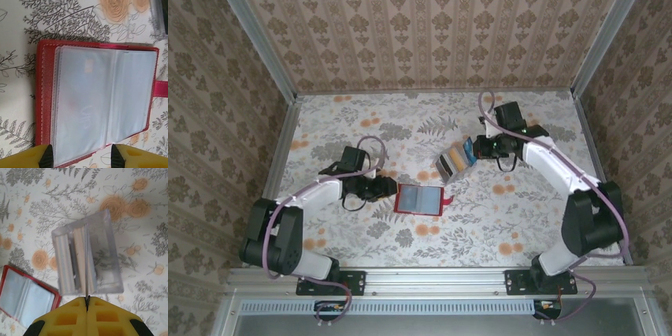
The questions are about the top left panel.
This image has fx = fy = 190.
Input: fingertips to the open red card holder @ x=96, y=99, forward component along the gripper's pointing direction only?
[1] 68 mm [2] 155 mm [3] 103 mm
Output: 1
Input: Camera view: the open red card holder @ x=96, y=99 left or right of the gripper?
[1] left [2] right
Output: 2
